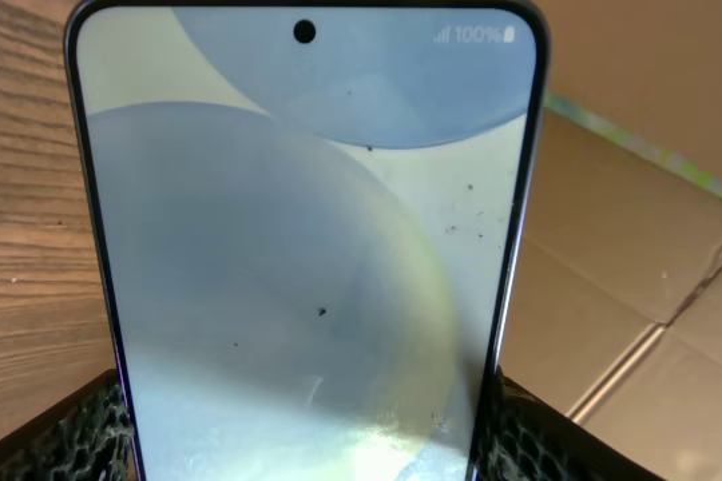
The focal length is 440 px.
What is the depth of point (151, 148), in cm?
7.0
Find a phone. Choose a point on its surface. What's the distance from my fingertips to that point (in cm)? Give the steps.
Where the fingertips would meet: at (309, 394), depth ≈ 9.5 cm
Phone: at (308, 127), depth ≈ 6.9 cm
Forward = object depth − fingertip depth = 6.9 − 9.5 = -2.6 cm
Right of the fingertips ≈ 0.0 cm
Down from the fingertips ≈ -5.2 cm
Total distance = √(forward² + right² + down²) = √((-2.6)² + 0.0² + (-5.2)²) = 5.8 cm
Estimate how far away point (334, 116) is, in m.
0.068
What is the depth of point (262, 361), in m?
0.083
